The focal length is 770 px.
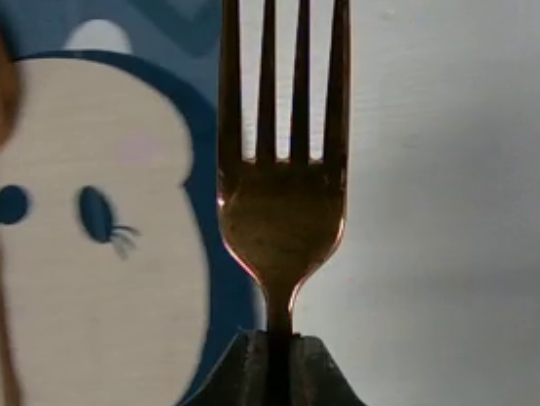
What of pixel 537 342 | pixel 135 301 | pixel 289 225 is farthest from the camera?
pixel 135 301

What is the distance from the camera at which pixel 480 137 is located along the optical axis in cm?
22.7

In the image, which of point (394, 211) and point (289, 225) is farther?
point (394, 211)

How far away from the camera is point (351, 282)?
0.236 metres

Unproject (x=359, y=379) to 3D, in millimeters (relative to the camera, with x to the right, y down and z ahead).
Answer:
(28, 55, 237)

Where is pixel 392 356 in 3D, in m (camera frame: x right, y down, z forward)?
(0.038, 0.047, 0.234)

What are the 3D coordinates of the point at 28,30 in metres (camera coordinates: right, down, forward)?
(-0.077, -0.055, 0.249)

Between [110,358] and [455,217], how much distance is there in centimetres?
11.9

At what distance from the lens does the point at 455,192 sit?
229 millimetres

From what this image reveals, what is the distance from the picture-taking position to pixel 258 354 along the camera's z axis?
0.431 feet

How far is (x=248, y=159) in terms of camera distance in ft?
0.468

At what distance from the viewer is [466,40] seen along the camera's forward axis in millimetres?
227

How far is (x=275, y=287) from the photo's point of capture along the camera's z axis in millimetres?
133

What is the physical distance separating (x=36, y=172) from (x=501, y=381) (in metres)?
0.161

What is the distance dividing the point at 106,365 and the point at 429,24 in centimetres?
14.8

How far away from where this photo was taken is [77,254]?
0.250 metres

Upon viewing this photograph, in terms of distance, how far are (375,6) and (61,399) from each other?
0.528 feet

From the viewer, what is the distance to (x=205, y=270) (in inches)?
9.54

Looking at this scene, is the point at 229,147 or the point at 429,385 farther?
the point at 429,385

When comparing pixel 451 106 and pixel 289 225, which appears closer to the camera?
pixel 289 225

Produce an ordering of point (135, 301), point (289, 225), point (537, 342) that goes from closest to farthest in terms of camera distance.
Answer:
point (289, 225), point (537, 342), point (135, 301)

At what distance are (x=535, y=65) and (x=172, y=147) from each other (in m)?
0.111

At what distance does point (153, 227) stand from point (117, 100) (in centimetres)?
4.1
